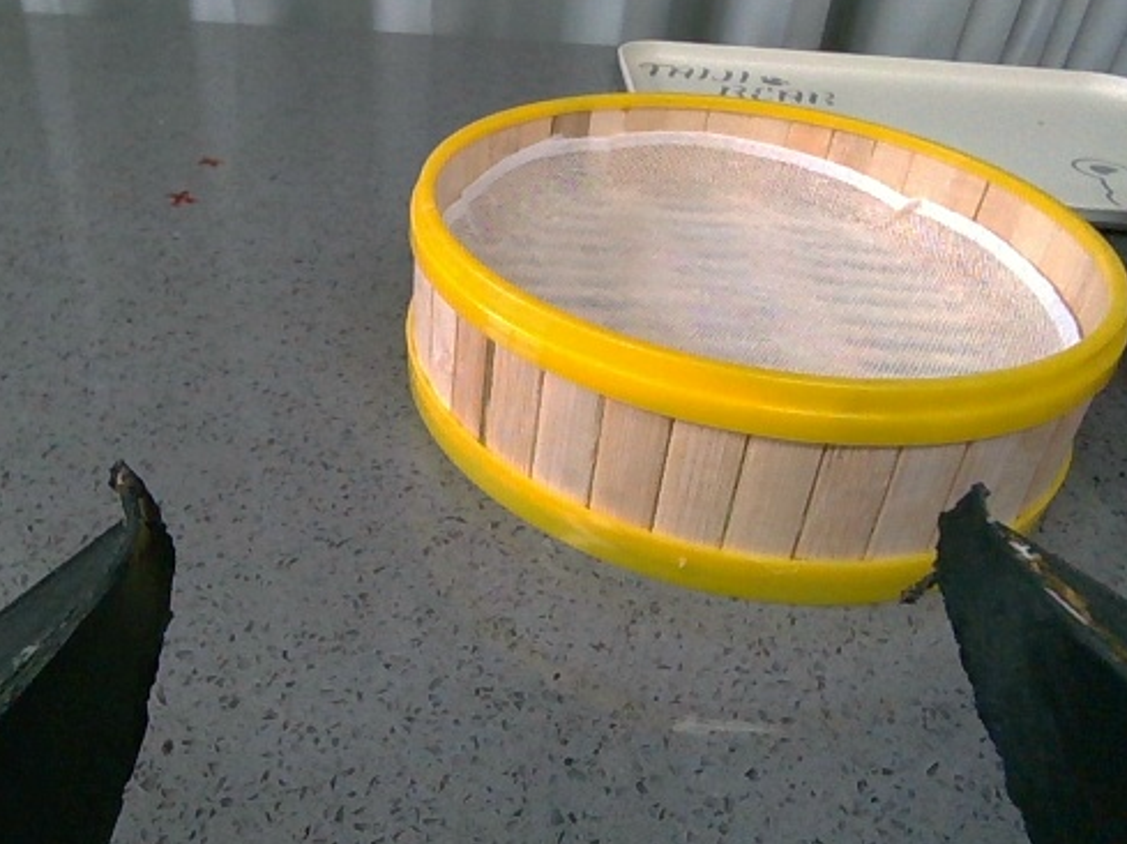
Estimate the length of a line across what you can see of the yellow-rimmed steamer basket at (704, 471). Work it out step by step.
True span ≈ 18.0 cm
Opposite edges: (415, 263), (1075, 428)
Span in pixels = √((1075 − 415)² + (428 − 263)²) = 680 px
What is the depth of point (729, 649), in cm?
22.2
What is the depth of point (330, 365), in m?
0.320
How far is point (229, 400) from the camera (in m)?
0.300
